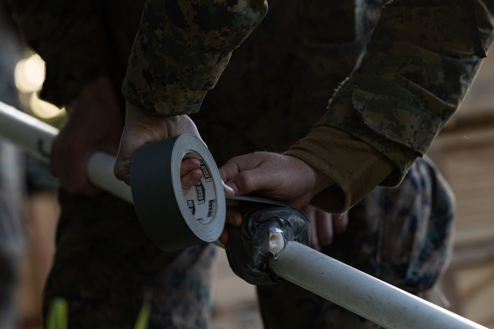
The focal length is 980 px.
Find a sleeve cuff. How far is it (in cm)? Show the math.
Position in the image: (344, 167)
Edge pixels: (299, 140), (396, 184)
Size in the image = sqrt((396 - 299)^2 + (184 - 140)^2) = 107 px
Actual size: about 10.0 cm
Distance = focal length * actual size / size in the image = 980 * 10.0 / 107 = 91.6 cm
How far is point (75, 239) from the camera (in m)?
1.145
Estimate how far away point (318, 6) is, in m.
1.017
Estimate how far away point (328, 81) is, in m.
1.044
